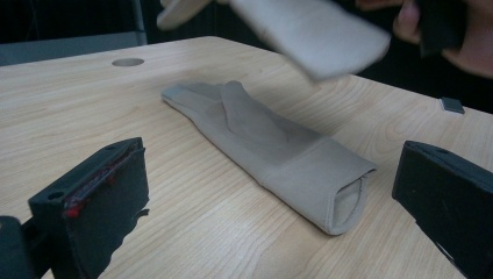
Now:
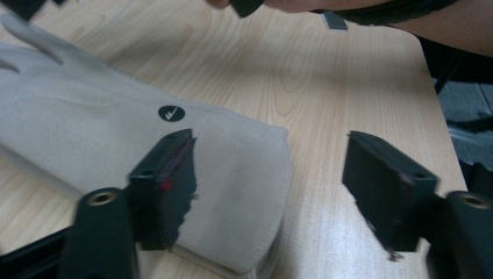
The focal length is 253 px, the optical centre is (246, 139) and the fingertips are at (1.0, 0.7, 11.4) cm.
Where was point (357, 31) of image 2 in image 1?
[475, 117]
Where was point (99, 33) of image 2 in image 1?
[255, 78]
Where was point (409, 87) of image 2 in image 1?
out of view
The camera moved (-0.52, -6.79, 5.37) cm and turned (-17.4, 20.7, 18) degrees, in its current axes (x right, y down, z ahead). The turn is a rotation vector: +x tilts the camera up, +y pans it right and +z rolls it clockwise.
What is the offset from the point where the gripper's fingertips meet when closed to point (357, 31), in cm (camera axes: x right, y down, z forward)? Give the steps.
Same point in image 1: (475, 117)
Lens distortion: small
Corrected for the turn = (475, 117) rotated by (17.4, -20.7, -18) degrees = (334, -2)
Shift in y = -2 − 31 = -33 px
Pixels from centre = -2 − 139 = -141 px
Depth = (focal length × move down − pixels from centre × move ahead) / shift = (253 × (-6.79) − (-141) × 5.37) / (-33) = (-1717.87 − (-757.17)) / (-33) = -960.7 / (-33) = 29.1 cm
Right of the camera ≈ 12.9 cm
Down from the camera ≈ -12.6 cm
From the fingertips = (right, down, depth) − fingertips = (12.9, -12.6, 29.1) − (1.0, 0.7, 11.4) = (11.9, -13.3, 17.7) cm
Between the fingers? no
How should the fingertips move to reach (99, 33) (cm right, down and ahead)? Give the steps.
Same point in image 1: (255, 78)
Lens distortion: small
Corrected for the turn = (255, 78) rotated by (17.4, -20.7, -18) degrees = (118, -4)
Shift in y = -4 − 33 = -37 px
Pixels from centre = -4 − 139 = -143 px
Depth = (focal length × move down − pixels from centre × move ahead) / shift = (253 × (-6.79) − (-143) × 5.37) / (-37) = (-1717.87 − (-767.91)) / (-37) = -949.96 / (-37) = 25.7 cm
Right of the camera ≈ -15.1 cm
Down from the camera ≈ -11.0 cm
From the fingertips = (right, down, depth) − fingertips = (-15.1, -11.0, 25.7) − (1.0, 0.7, 11.4) = (-16.1, -11.7, 14.3) cm
Between the fingers? no
